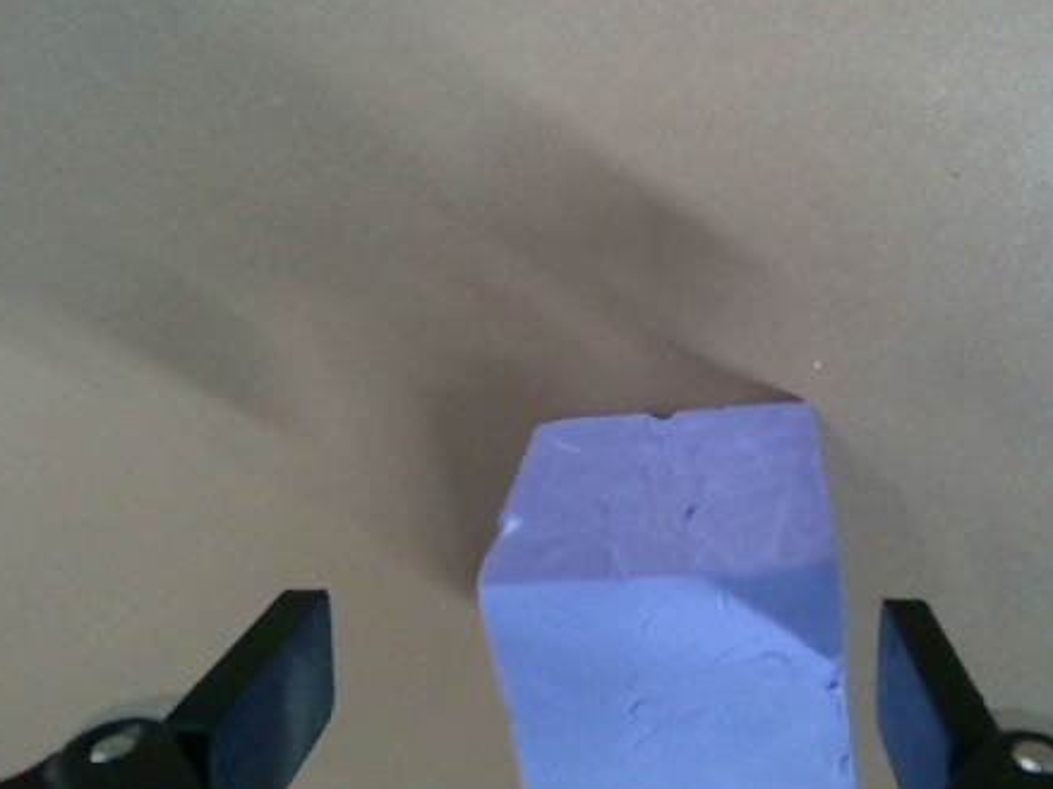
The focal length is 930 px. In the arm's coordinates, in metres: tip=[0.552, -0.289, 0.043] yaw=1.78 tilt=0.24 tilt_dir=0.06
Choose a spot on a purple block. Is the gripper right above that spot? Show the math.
Purple block: at (660, 571)
Spot straight below the gripper: (606, 644)
Gap right in the picture ≈ 0.010 m
Gap up in the picture ≈ 0.020 m
Picture right, in the arm's axes = (cos(yaw), sin(yaw)) = (cos(1.78), sin(1.78)) = (-0.208, 0.978)
Picture up, in the arm's axes = (-sin(yaw), cos(yaw)) = (-0.978, -0.208)
Move = gap right × picture right + gap up × picture up = 0.010 × (-0.208, 0.978) + 0.020 × (-0.978, -0.208) = (-0.022, 0.006) m
Target = tip + move = (0.552, -0.289) + (-0.022, 0.006) = (0.530, -0.283) m
Length of the move = √((-0.022)² + 0.006²) = 0.023 m
Lined up (within 0.02 m)? 0.023 ≥ 0.02, so no
